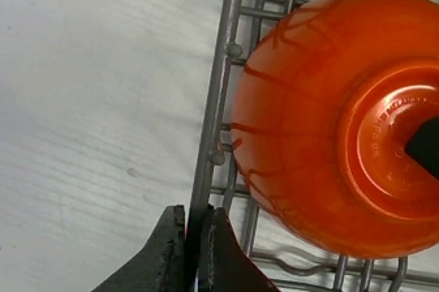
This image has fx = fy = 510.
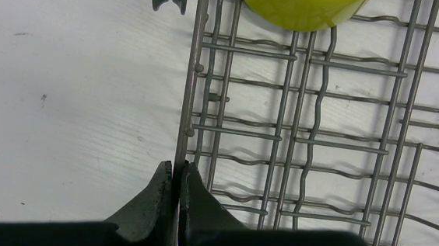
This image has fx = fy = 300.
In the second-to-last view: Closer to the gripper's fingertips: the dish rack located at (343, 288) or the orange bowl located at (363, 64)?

orange bowl

